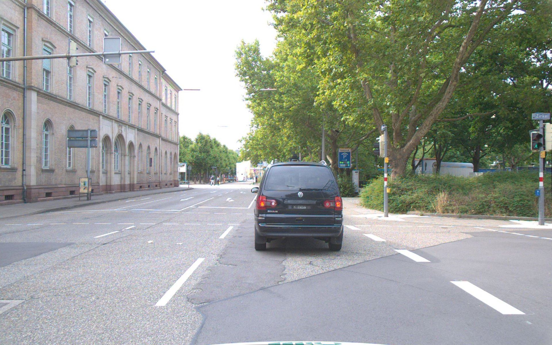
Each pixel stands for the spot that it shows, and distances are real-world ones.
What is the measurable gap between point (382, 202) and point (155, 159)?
125ft

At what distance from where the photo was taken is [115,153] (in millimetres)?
38362

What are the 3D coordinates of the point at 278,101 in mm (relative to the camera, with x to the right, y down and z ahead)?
(-173, -5498, 39285)

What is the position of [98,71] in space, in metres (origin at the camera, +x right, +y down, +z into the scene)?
(-13.66, -7.04, 34.77)

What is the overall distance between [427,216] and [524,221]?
3.41 meters

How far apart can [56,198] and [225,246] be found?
21.6 metres

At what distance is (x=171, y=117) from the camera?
205 ft

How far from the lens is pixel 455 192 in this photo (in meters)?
19.9

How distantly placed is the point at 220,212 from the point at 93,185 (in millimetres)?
16954

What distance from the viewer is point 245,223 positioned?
49.9 ft

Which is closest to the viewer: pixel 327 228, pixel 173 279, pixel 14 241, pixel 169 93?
pixel 173 279

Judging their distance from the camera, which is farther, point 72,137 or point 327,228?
point 72,137

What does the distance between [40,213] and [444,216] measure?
17.1 m

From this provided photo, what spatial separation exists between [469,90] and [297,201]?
51.8 feet

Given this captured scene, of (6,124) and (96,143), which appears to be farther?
(96,143)

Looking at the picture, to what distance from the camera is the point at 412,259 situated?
8.23 meters

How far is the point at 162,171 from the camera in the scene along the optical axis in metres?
57.3

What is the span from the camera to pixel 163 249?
9506 millimetres

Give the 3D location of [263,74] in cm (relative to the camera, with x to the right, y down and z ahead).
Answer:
(-158, -824, 4210)

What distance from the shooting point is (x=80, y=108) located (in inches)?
1236

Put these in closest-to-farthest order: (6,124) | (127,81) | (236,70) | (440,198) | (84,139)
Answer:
(440,198), (6,124), (84,139), (236,70), (127,81)

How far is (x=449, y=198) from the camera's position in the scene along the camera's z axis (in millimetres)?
18351

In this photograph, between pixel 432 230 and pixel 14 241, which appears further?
pixel 432 230
